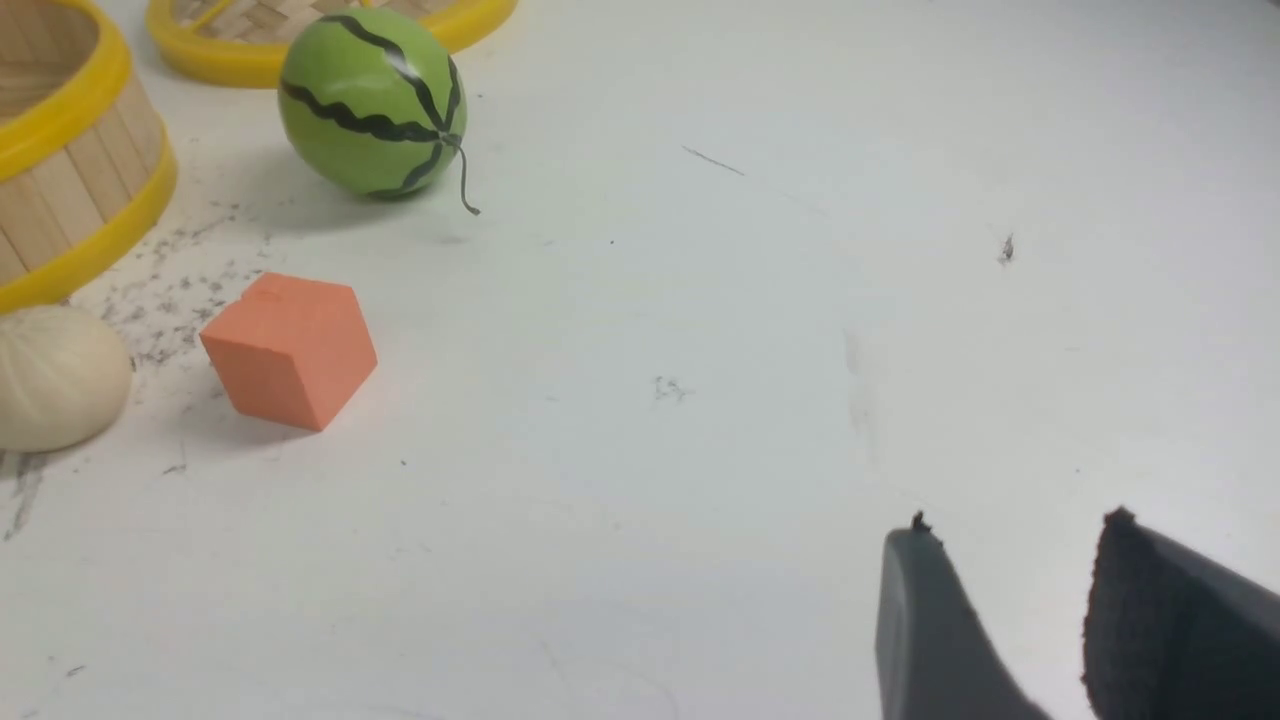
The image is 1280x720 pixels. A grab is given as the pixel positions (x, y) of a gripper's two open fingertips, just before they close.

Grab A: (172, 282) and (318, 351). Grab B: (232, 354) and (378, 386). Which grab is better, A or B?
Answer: B

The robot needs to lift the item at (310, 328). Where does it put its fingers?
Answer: [[185, 445], [378, 296]]

